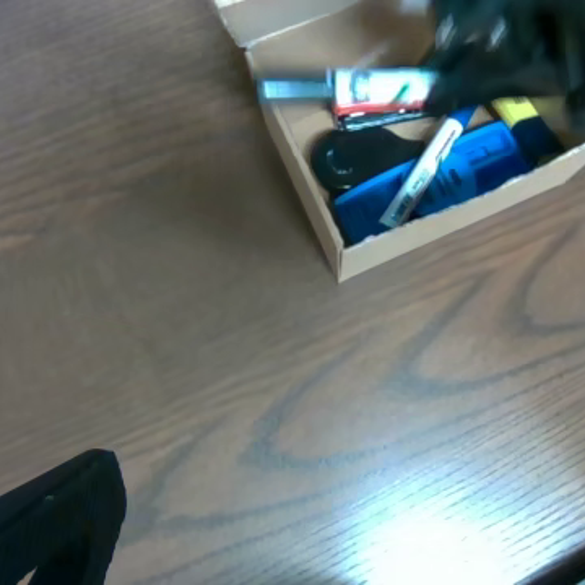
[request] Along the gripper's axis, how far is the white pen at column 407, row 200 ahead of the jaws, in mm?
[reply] 289 mm or so.
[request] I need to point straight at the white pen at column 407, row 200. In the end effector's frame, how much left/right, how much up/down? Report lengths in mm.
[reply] Go 32 mm to the right and 32 mm down.
